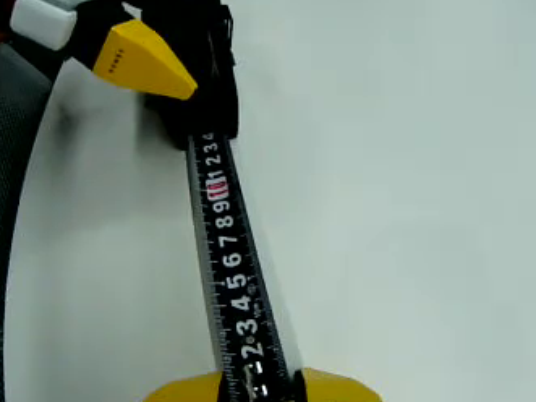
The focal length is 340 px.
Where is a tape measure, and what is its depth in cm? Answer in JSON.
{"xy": [243, 321], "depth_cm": 12.8}
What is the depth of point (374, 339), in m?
0.134
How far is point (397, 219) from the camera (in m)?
0.164
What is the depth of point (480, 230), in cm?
15.5
